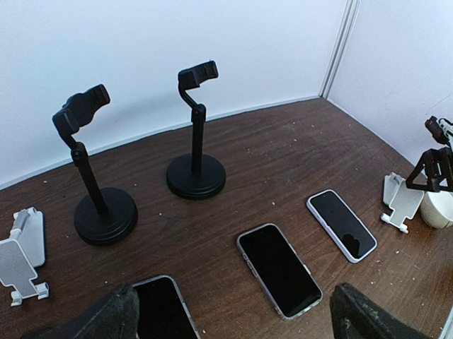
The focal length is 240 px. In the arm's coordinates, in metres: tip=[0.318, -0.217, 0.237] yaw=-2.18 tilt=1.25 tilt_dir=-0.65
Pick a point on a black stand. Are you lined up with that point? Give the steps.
Black stand: at (195, 174)
Going straight down, the gripper lands: below the picture
Error right in the picture ~ -0.049 m
Error up in the picture ~ 0.287 m
Picture right, in the arm's axes = (cos(yaw), sin(yaw)) = (cos(-2.18), sin(-2.18)) = (-0.572, -0.820)
Picture up, in the arm's axes = (-sin(yaw), cos(yaw)) = (0.820, -0.572)
Move = error right * picture right + error up * picture up = -0.049 * (-0.572, -0.820) + 0.287 * (0.820, -0.572) = (0.263, -0.124) m
Goal = tip + move = (0.318, -0.217) + (0.263, -0.124) = (0.581, -0.341) m
Length of the move = sqrt(0.263**2 + (-0.124)**2) = 0.291 m
Lined up (within 0.02 m)? 0.291 >= 0.02, so no
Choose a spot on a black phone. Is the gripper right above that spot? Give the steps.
Black phone: at (164, 319)
Going straight down, the gripper lands: below the picture
Error right in the picture ~ -0.064 m
Error up in the picture ~ 0.032 m
Picture right, in the arm's axes = (cos(yaw), sin(yaw)) = (cos(-2.18), sin(-2.18)) = (-0.572, -0.820)
Picture up, in the arm's axes = (-sin(yaw), cos(yaw)) = (0.820, -0.572)
Move = error right * picture right + error up * picture up = -0.064 * (-0.572, -0.820) + 0.032 * (0.820, -0.572) = (0.063, 0.034) m
Goal = tip + move = (0.318, -0.217) + (0.063, 0.034) = (0.381, -0.183) m
Length of the move = sqrt(0.063**2 + 0.034**2) = 0.072 m
Lined up (within 0.02 m)? 0.072 >= 0.02, so no
